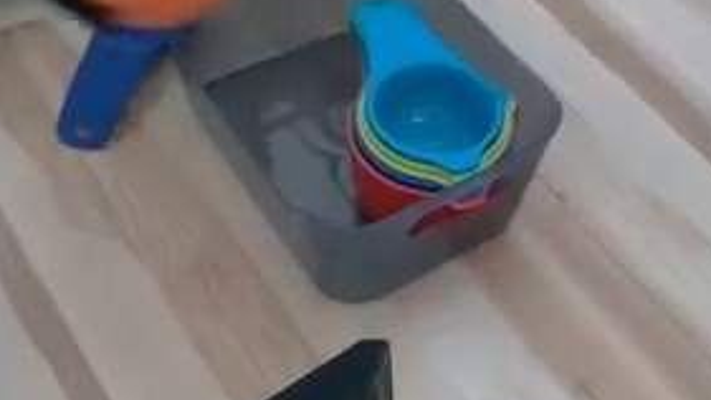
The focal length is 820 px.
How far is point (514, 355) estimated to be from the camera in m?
0.406

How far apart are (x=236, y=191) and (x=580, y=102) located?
0.219m

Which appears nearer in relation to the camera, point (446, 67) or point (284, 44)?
point (446, 67)

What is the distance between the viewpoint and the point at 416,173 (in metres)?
0.392

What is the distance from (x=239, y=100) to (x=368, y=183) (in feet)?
0.431

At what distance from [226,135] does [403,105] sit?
0.330 feet

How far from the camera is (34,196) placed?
467 mm

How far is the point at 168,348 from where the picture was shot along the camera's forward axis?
41.3 cm

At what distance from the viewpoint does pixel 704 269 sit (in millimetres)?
435

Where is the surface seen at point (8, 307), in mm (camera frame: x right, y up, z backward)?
(-164, -53, -426)

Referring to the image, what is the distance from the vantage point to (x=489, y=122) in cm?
40.7

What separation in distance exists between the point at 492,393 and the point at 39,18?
0.363 m

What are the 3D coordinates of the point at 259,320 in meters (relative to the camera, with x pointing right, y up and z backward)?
(-0.046, -0.060, -0.420)

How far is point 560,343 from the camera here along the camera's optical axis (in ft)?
1.343

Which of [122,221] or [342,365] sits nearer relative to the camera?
[342,365]

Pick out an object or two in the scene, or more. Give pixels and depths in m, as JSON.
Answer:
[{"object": "dark blue cup", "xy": [107, 87], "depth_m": 0.490}]

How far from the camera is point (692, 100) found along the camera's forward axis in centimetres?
51.3

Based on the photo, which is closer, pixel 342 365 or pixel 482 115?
pixel 342 365
